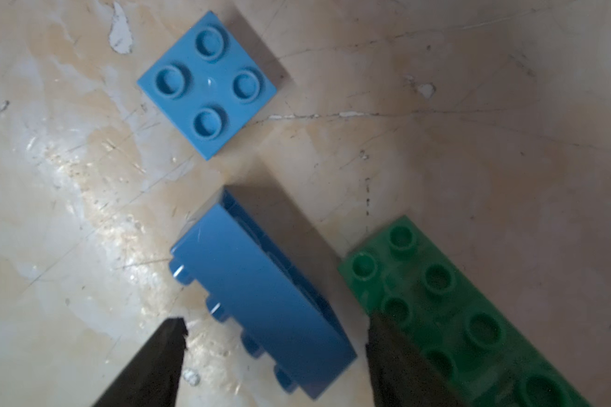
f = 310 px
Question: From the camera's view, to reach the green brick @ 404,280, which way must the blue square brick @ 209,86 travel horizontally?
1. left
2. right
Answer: 2. right

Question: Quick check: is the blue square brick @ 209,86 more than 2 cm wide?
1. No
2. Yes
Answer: 2. Yes

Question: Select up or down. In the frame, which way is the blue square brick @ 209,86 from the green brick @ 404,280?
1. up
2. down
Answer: 1. up

